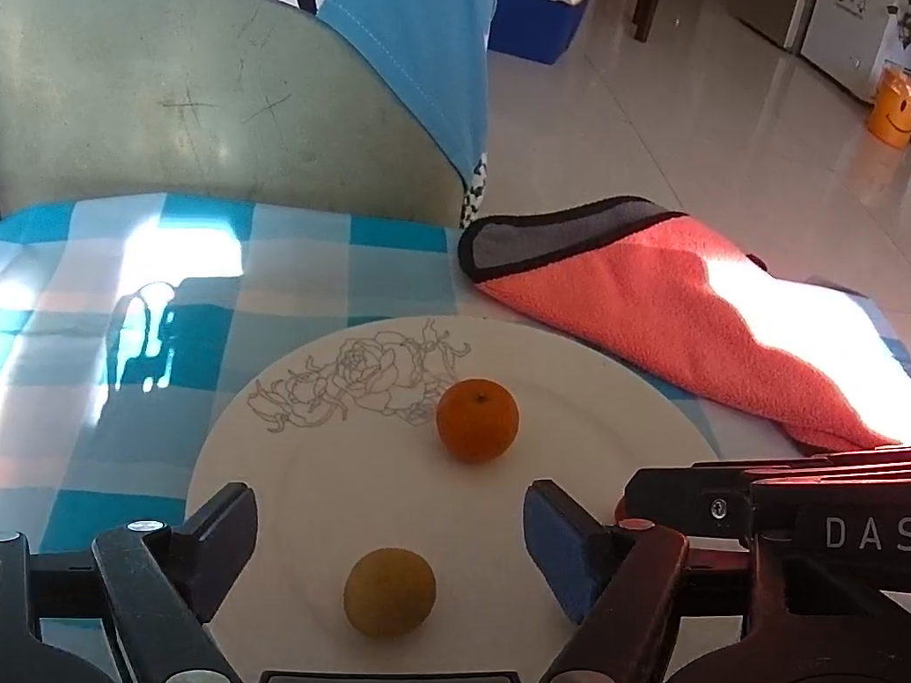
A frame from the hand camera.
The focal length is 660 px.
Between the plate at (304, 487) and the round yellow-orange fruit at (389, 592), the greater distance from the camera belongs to the plate.
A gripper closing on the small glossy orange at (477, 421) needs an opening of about 3.3 cm.
